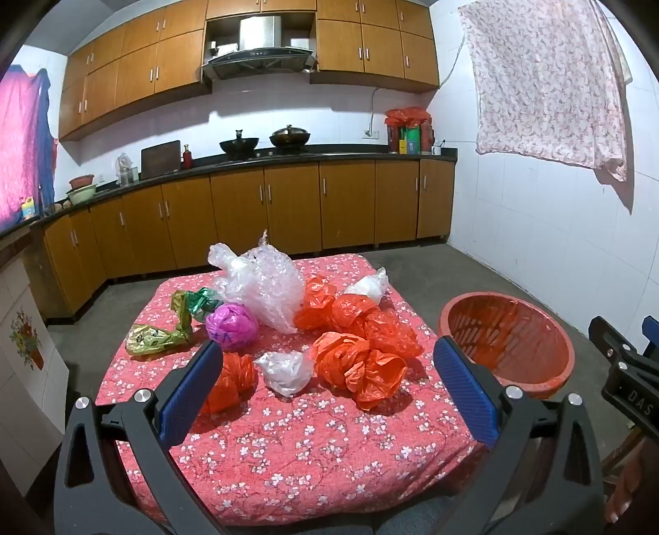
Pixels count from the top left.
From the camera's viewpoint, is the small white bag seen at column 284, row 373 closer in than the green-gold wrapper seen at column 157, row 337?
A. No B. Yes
B
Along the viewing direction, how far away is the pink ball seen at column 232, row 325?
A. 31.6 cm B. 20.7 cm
A
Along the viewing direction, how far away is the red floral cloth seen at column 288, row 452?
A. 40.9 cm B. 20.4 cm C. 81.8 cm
B
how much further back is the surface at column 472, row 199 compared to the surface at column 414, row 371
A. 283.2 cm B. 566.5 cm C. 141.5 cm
C
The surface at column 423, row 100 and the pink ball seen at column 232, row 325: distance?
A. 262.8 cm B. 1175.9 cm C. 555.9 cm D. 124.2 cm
A
